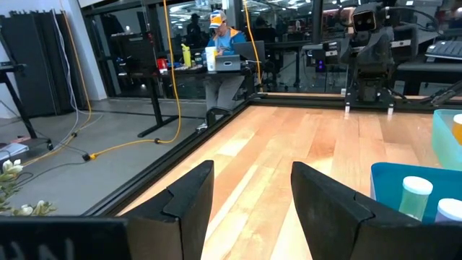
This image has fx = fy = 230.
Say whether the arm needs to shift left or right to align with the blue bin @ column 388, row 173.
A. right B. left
A
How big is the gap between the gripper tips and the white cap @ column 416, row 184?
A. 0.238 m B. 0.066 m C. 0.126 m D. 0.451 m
A
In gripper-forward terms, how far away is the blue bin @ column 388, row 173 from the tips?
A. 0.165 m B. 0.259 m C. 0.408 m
A
